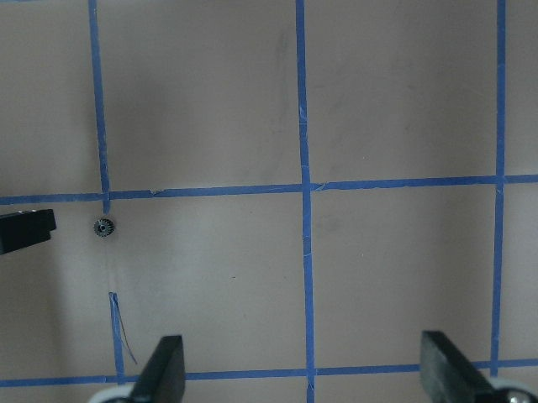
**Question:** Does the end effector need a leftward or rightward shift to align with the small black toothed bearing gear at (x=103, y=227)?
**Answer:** left

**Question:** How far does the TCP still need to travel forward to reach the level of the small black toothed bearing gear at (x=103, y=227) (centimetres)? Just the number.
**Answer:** 32.1

